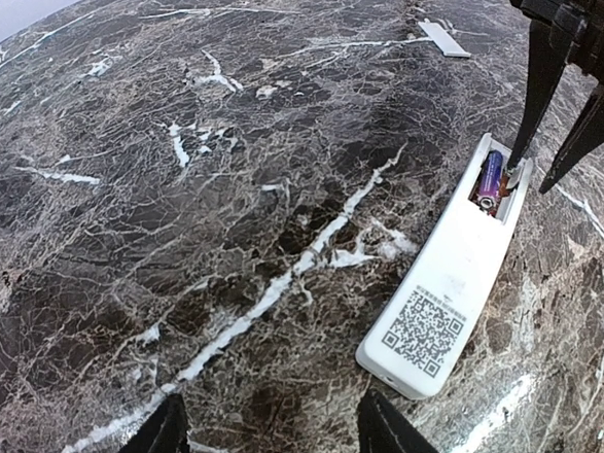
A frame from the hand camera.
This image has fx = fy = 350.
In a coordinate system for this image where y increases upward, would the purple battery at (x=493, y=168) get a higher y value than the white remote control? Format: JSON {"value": "yes"}
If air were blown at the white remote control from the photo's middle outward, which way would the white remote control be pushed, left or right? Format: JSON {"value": "right"}
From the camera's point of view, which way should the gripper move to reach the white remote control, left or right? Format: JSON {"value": "right"}
